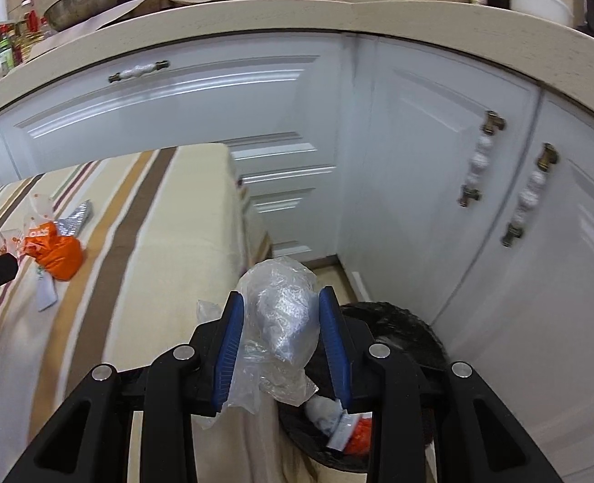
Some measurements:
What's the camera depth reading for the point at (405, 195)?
45.0cm.
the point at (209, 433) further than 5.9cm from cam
Yes.
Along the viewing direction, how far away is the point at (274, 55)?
43.3cm.
